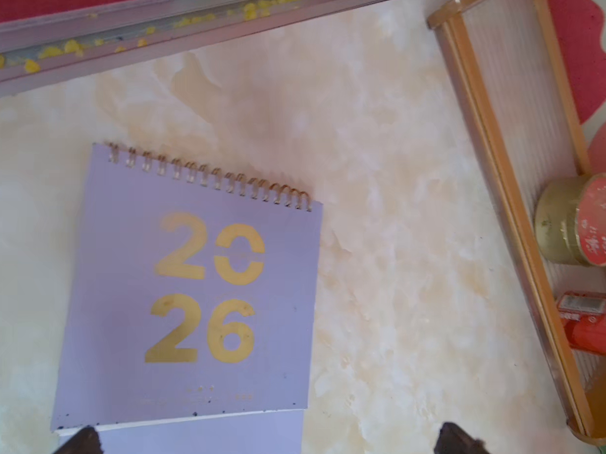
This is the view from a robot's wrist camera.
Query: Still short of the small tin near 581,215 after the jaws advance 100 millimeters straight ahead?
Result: yes
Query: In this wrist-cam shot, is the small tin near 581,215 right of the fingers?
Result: yes
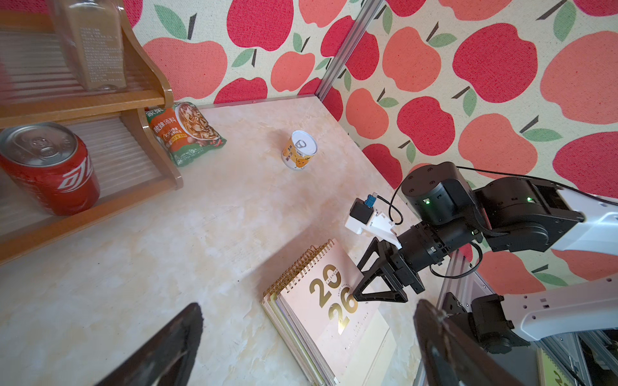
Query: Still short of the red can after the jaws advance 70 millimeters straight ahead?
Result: yes
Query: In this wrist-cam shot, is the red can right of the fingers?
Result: no
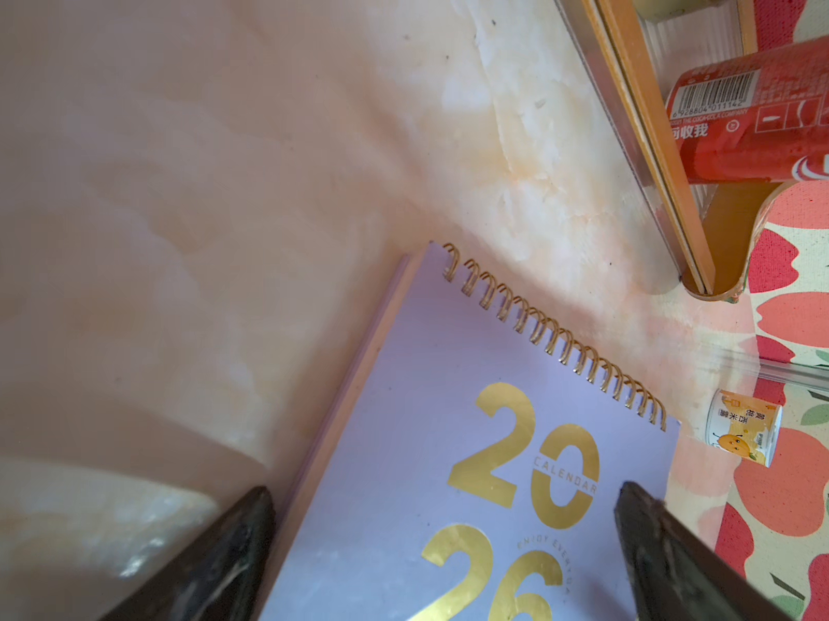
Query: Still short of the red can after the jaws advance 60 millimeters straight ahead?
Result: yes
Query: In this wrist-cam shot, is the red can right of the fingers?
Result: yes
